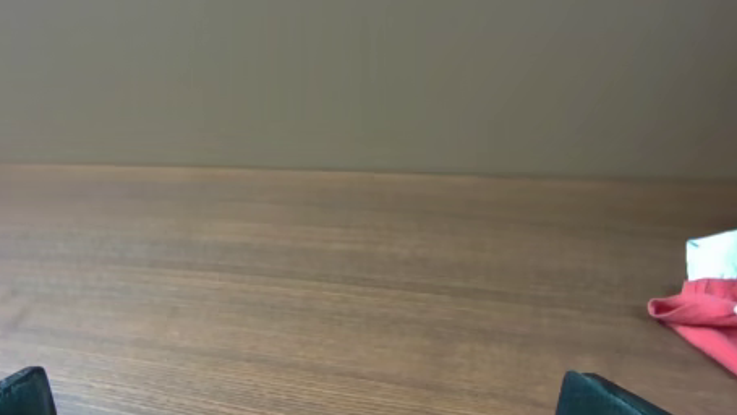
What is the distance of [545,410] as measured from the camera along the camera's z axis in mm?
321

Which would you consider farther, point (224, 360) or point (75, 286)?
point (75, 286)

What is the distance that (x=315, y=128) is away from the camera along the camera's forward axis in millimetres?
623

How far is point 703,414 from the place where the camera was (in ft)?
1.047

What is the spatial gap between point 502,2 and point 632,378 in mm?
357

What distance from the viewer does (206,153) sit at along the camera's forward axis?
66.5 centimetres

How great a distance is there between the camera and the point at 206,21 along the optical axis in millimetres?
579

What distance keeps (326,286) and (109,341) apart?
0.174 m

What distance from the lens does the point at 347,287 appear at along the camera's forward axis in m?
0.433

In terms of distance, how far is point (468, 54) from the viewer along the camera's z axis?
1.817 feet

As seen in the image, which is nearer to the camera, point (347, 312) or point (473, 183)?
point (347, 312)

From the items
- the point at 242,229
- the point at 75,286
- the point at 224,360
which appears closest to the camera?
the point at 224,360

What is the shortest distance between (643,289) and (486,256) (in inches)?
4.70

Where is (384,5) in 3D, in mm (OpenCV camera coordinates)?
(16, -207, 542)

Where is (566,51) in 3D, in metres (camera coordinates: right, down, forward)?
(0.194, -0.155, 0.538)

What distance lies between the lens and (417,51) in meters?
0.560

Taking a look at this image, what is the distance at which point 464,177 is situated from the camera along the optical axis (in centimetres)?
61.7

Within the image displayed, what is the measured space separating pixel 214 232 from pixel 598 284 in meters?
0.350

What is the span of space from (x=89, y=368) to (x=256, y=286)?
14.1 centimetres

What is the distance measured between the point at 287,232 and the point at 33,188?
376mm

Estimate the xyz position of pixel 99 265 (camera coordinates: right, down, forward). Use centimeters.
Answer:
(-25.4, 5.4, 47.3)

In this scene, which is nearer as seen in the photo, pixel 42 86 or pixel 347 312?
pixel 347 312

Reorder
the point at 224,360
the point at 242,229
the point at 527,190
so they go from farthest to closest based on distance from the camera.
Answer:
the point at 527,190 > the point at 242,229 > the point at 224,360
